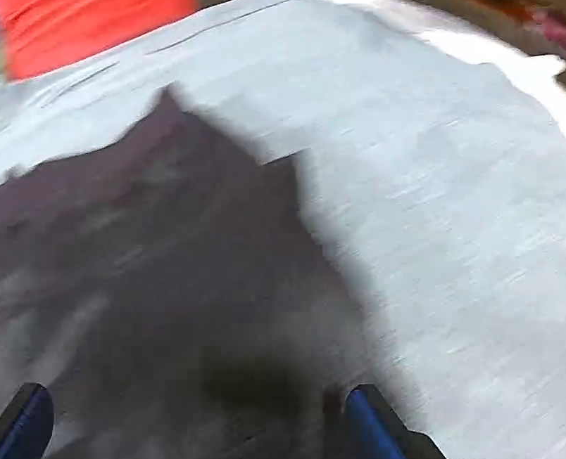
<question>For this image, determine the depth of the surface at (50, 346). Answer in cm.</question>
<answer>about 18.1 centimetres</answer>
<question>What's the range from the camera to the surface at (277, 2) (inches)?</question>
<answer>about 23.9 inches</answer>
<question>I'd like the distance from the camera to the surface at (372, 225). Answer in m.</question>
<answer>about 0.262 metres</answer>
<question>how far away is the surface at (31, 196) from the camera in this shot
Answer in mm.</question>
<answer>about 316 millimetres</answer>
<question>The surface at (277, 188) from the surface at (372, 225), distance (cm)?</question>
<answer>about 7.7 centimetres</answer>
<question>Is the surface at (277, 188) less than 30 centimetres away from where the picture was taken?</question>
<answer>yes</answer>
